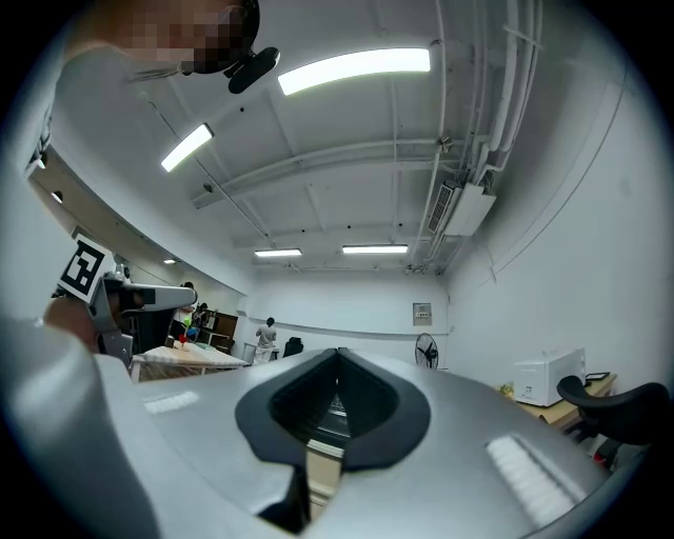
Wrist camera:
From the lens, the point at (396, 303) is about 3.84 m away.
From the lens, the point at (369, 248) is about 2.93 m away.
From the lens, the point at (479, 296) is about 2.21 m away.
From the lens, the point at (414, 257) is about 3.76 m away.
